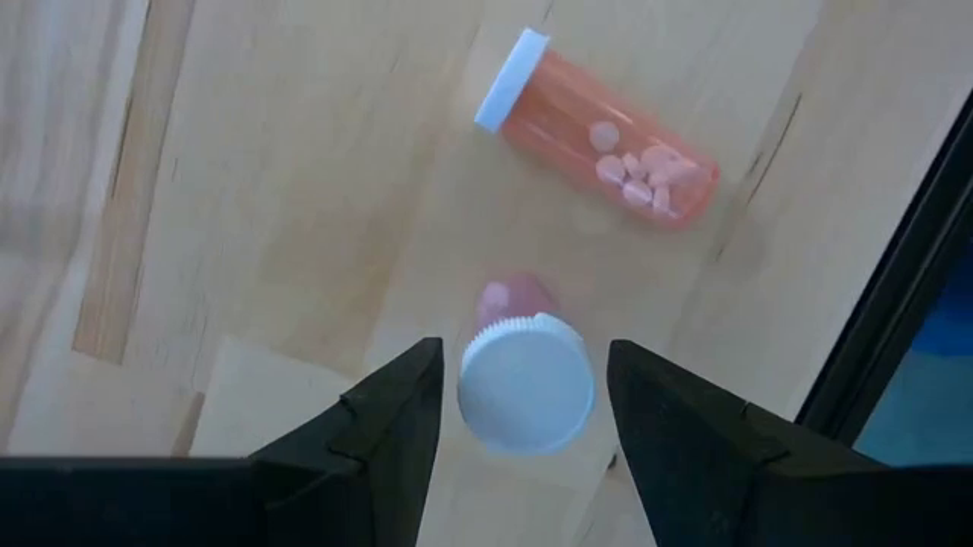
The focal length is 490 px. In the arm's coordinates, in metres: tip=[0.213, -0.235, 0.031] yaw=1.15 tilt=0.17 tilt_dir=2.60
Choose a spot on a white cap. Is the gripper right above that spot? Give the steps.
White cap: pixel (525, 373)
Where the gripper would land: (535, 363)
Error right in the image ≈ -0.004 m
Error up in the image ≈ 0.004 m
Image right, in the arm's axes = (cos(yaw), sin(yaw)) = (cos(1.15), sin(1.15)) = (0.408, 0.913)
Image up, in the arm's axes = (-sin(yaw), cos(yaw)) = (-0.913, 0.408)
Move = error right × image right + error up × image up = -0.004 × (0.408, 0.913) + 0.004 × (-0.913, 0.408) = (-0.005, -0.002) m
New position = tip + move = (0.213, -0.235) + (-0.005, -0.002) = (0.208, -0.237) m
Length of the move = √((-0.005)² + (-0.002)²) = 0.005 m
Lined up (within 0.02 m)? 0.005 < 0.02, so yes
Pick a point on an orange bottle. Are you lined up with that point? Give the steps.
Orange bottle: pixel (555, 113)
Where the gripper would land: (535, 363)
Error right in the image ≈ 0.010 m
Error up in the image ≈ 0.060 m
Image right, in the arm's axes = (cos(yaw), sin(yaw)) = (cos(1.15), sin(1.15)) = (0.408, 0.913)
Image up, in the arm's axes = (-sin(yaw), cos(yaw)) = (-0.913, 0.408)
Move = error right × image right + error up × image up = 0.010 × (0.408, 0.913) + 0.060 × (-0.913, 0.408) = (-0.051, 0.034) m
New position = tip + move = (0.213, -0.235) + (-0.051, 0.034) = (0.162, -0.201) m
Length of the move = √((-0.051)² + 0.034²) = 0.061 m
Lined up (within 0.02 m)? 0.061 ≥ 0.02, so no
